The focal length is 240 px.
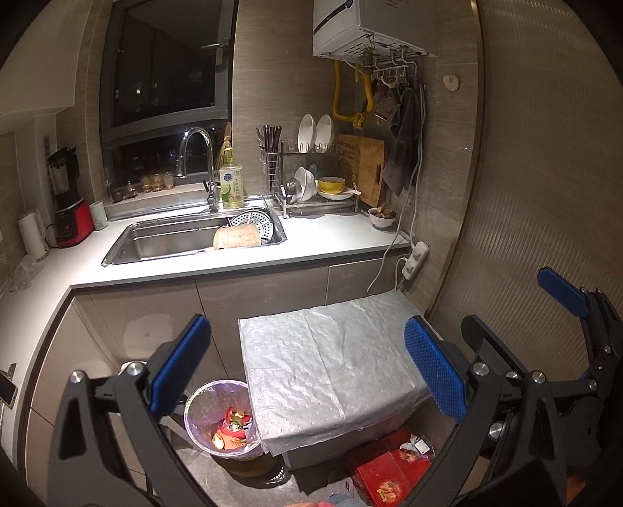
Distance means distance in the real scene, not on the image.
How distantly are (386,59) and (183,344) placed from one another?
3.418 ft

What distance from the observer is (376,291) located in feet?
3.103

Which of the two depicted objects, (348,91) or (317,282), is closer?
(317,282)

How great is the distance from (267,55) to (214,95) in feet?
1.102

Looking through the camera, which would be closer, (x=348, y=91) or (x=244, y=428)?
(x=244, y=428)

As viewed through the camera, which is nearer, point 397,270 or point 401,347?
point 401,347

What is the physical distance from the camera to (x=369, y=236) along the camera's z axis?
2.939ft

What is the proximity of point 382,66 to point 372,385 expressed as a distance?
1089 mm

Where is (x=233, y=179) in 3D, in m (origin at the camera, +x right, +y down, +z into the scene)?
(-0.340, -0.342, 1.028)

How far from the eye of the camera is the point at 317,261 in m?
0.789

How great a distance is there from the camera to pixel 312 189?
97.1 centimetres

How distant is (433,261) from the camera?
2.526 ft

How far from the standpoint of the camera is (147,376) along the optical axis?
66 mm

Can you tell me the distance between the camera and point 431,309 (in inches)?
28.74

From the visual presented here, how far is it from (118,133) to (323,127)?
1129 millimetres

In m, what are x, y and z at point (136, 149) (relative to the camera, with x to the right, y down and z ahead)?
(-0.972, -0.596, 1.014)

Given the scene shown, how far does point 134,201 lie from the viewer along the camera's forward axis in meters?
1.002
